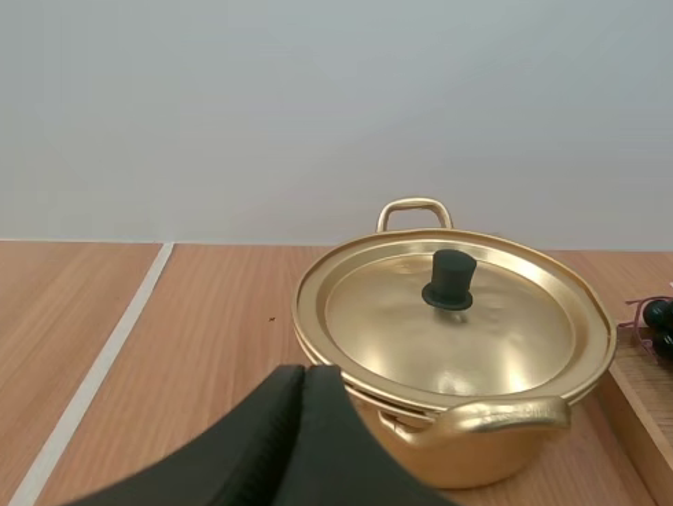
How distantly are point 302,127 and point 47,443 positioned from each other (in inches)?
11.29

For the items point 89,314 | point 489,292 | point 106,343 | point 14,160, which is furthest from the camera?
point 14,160

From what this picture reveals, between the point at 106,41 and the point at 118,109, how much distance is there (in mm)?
51

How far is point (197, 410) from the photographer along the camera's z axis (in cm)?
31.6

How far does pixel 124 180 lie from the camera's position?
1.544ft

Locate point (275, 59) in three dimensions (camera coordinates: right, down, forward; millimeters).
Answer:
(-47, -150, 419)

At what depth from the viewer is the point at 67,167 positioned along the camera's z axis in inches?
18.29

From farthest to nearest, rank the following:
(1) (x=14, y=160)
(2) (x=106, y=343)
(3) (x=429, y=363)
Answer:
(1) (x=14, y=160), (2) (x=106, y=343), (3) (x=429, y=363)

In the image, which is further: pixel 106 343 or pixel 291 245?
pixel 291 245

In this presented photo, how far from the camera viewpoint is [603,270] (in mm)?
468

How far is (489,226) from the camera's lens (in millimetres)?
489

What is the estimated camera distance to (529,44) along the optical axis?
16.12 inches

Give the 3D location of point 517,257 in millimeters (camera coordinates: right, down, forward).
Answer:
(114, 3, 332)

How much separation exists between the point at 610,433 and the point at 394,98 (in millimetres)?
289

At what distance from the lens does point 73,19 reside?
40.6 centimetres

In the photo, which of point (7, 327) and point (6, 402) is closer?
point (6, 402)

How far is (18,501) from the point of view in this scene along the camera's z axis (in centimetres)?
26.3

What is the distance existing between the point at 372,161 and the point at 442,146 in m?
0.061

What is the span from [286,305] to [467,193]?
19.1cm

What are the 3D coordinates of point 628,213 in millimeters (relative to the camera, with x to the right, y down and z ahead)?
(271, -37, 481)

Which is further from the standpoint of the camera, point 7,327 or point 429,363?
point 7,327

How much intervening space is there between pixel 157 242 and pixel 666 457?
425 millimetres

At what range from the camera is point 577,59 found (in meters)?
0.415
